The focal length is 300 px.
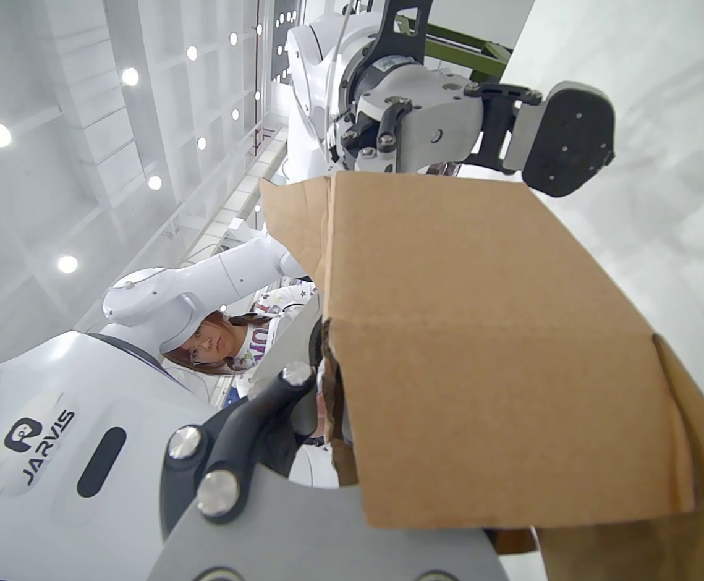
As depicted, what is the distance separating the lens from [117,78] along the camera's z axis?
354.2 centimetres

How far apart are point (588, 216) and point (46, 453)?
53.5 centimetres

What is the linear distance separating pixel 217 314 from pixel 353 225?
88.0cm

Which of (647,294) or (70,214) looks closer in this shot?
(647,294)

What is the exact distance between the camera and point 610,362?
63 mm

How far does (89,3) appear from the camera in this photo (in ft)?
9.447

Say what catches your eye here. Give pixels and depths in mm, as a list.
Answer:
- cardboard [488, 347]: 63 mm

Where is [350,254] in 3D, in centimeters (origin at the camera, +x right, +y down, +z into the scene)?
(-0.1, -1.1, 8.4)

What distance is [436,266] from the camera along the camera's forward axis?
3.18 inches

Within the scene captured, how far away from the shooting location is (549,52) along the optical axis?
29.8 cm

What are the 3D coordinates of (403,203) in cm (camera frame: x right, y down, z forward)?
(1.8, -3.1, 10.3)

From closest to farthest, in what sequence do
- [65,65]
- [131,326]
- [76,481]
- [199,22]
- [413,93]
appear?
[413,93]
[76,481]
[131,326]
[65,65]
[199,22]

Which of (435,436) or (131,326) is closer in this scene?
(435,436)

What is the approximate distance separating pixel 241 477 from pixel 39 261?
5052 millimetres

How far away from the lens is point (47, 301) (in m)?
3.464

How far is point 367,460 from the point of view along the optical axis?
53 mm

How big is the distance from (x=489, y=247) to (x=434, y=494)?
2.65 inches

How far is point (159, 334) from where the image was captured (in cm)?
46.2
